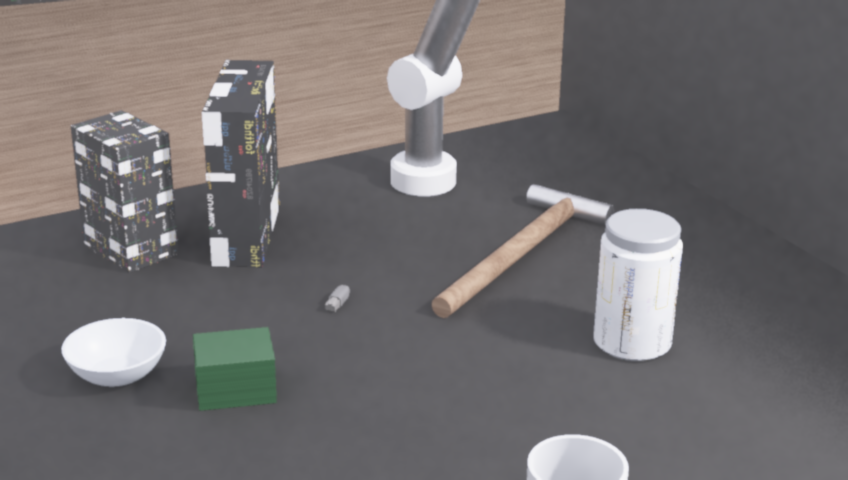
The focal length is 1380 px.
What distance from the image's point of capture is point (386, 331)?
149.2 cm

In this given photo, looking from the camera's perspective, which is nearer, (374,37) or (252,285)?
(252,285)

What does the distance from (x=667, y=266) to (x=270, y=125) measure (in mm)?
531

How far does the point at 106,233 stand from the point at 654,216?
0.63 meters

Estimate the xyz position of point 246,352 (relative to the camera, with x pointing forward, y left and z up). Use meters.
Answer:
(1.351, 0.173, -0.110)

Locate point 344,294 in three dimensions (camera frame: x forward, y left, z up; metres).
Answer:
(1.539, 0.088, -0.061)

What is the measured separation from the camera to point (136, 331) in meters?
1.44

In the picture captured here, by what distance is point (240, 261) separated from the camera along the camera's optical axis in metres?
1.61

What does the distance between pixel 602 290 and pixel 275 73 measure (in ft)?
8.72

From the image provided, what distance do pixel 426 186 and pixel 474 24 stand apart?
8.773 feet

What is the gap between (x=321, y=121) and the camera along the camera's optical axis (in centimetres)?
364.6

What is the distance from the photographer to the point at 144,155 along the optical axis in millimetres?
1558

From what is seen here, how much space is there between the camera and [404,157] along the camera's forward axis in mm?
1820

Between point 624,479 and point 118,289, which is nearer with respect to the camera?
point 624,479

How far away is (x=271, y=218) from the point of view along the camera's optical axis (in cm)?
169.0

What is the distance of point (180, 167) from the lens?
3372 millimetres

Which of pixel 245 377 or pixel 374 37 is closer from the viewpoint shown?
pixel 245 377

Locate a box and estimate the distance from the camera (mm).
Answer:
[241,162], 1556 mm
